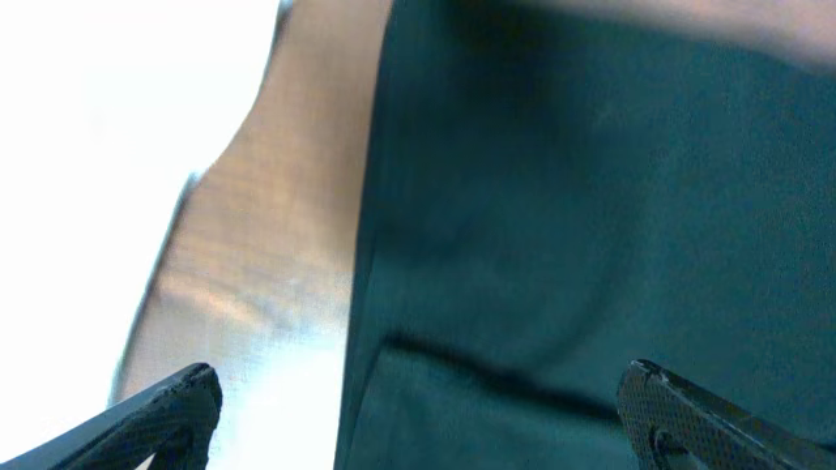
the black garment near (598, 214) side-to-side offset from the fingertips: right: 9.6 centimetres
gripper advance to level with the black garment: 14.0 centimetres
